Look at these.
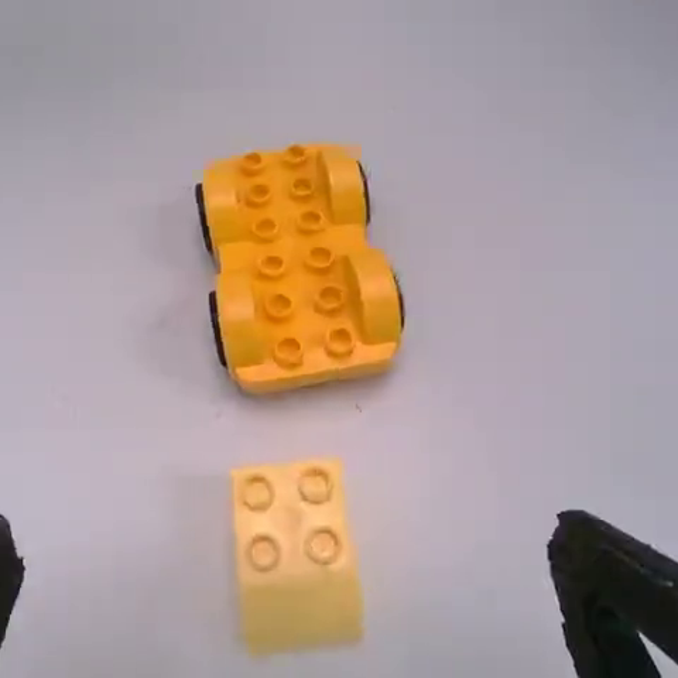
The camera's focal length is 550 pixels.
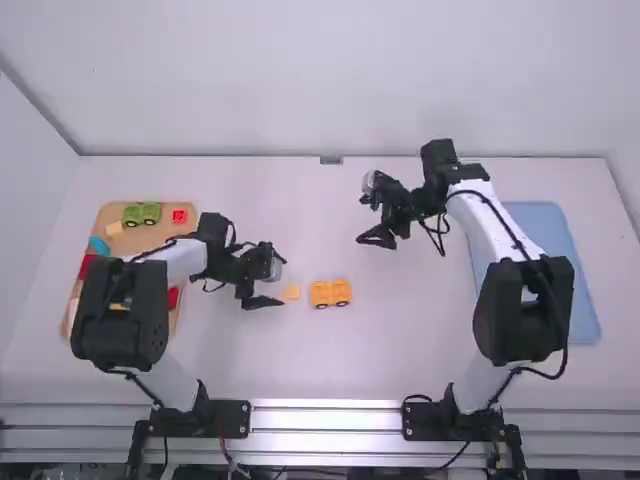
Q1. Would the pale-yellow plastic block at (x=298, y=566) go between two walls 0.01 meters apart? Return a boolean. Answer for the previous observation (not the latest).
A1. False

